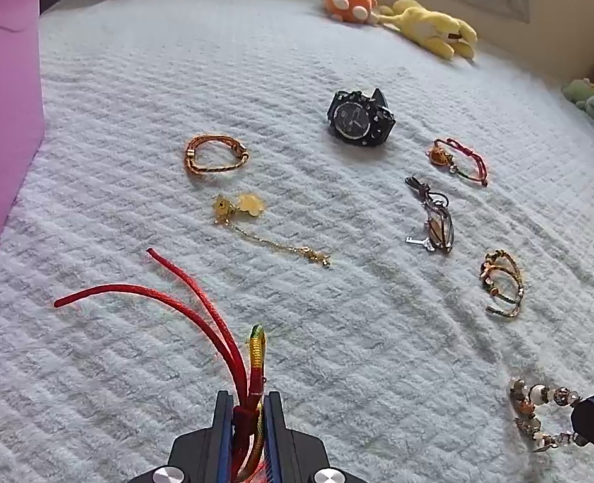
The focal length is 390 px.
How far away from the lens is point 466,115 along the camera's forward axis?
54.0cm

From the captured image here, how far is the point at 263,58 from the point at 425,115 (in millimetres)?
230

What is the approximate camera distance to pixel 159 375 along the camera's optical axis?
174mm

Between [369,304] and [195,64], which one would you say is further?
[195,64]

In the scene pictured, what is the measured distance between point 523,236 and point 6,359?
1.403 feet

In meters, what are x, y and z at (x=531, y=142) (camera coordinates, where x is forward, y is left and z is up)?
(0.560, -0.401, 0.183)

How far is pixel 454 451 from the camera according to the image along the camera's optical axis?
179 millimetres

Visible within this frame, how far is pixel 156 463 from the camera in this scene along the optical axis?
14.4 centimetres

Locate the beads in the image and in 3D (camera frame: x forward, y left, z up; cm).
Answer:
[528, 405], at (20.3, -15.5, -9.8)

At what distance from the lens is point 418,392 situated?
20.0cm

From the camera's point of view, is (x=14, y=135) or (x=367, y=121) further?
(x=367, y=121)

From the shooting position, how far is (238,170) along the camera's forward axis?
12.05 inches

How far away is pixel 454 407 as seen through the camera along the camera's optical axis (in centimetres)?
19.9

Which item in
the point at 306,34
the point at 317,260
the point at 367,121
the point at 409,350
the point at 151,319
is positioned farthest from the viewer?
the point at 306,34

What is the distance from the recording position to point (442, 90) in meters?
0.592

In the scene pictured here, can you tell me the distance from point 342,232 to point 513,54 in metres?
1.485

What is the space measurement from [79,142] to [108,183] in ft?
0.246

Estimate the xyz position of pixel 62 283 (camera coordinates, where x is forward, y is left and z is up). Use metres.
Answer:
(0.197, 0.138, -0.021)
